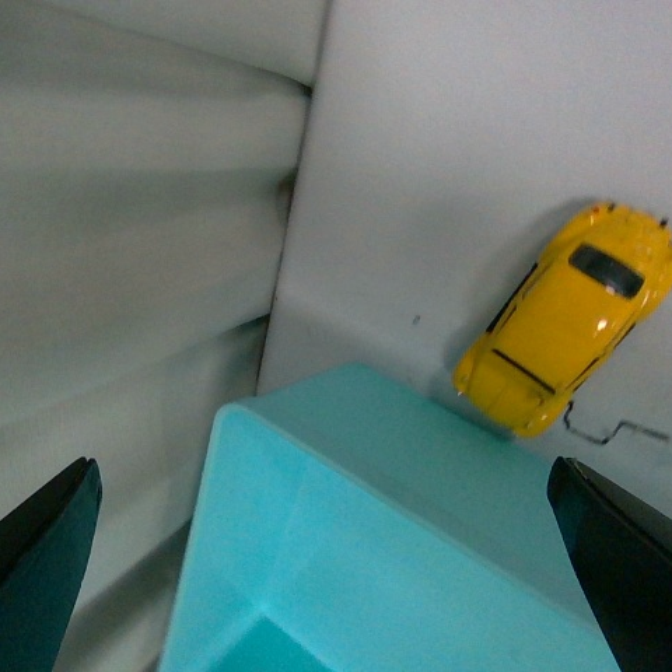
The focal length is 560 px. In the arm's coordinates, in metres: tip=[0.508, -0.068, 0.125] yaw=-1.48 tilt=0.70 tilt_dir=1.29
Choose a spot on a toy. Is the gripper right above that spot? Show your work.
Toy: at (609, 266)
Going straight down, the gripper lands at: (522, 317)
Offset right in the image ≈ 0.025 m
Offset up in the image ≈ 0.022 m
Image right, in the arm's axes = (cos(yaw), sin(yaw)) = (cos(-1.48), sin(-1.48)) = (0.091, -0.996)
Image up, in the arm's axes = (-sin(yaw), cos(yaw)) = (0.996, 0.091)
Move = offset right · image right + offset up · image up = 0.025 · (0.091, -0.996) + 0.022 · (0.996, 0.091) = (0.024, -0.023) m
Goal = tip + move = (0.508, -0.068) + (0.024, -0.023) = (0.532, -0.091) m
Distance to move = √(0.024² + (-0.023)²) = 0.033 m
Lined up (within 0.02 m)? 0.033 ≥ 0.02, so no
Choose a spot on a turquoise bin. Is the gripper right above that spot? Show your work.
Turquoise bin: at (364, 580)
Going straight down, the gripper lands at: (522, 317)
Offset right in the image ≈ -0.074 m
Offset up in the image ≈ -0.185 m
Image right, in the arm's axes = (cos(yaw), sin(yaw)) = (cos(-1.48), sin(-1.48)) = (0.091, -0.996)
Image up, in the arm's axes = (-sin(yaw), cos(yaw)) = (0.996, 0.091)
Move = offset right · image right + offset up · image up = -0.074 · (0.091, -0.996) + (-0.185) · (0.996, 0.091) = (-0.191, 0.057) m
Goal = tip + move = (0.508, -0.068) + (-0.191, 0.057) = (0.317, -0.011) m
Distance to move = √((-0.191)² + 0.057²) = 0.199 m
Lined up (within 0.02 m)? 0.199 ≥ 0.02, so no
